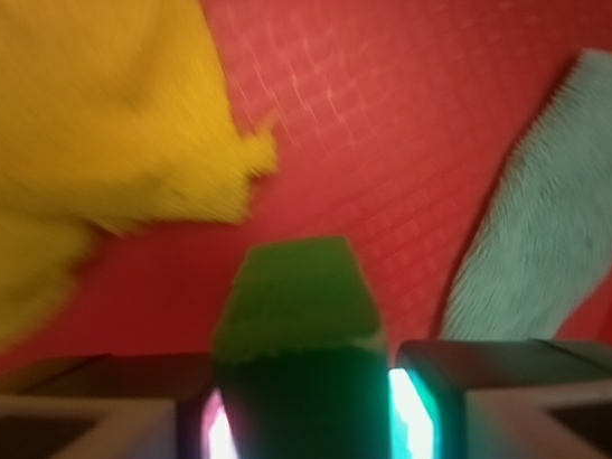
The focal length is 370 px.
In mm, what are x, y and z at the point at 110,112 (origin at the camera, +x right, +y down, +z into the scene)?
(-50, -30, 93)

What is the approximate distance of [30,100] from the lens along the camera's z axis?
8.2cm

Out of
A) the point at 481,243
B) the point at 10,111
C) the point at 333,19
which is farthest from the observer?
the point at 481,243

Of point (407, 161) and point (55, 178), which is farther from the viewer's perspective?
point (407, 161)

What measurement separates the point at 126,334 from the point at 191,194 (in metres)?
0.061

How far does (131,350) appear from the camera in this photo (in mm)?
127

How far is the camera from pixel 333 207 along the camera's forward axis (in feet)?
0.418

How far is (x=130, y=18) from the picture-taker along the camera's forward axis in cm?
9.1

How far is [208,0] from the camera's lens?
4.19 inches

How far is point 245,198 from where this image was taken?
0.360 feet

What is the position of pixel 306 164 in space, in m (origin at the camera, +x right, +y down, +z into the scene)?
(0.000, -0.022, 0.122)

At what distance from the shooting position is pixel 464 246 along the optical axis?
139 millimetres

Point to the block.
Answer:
(300,300)

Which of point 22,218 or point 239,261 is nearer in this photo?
point 22,218

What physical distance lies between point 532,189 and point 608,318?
0.086 meters

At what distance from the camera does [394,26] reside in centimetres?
11.7

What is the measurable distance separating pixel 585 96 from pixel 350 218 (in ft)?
0.302

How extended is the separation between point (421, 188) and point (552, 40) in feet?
0.237
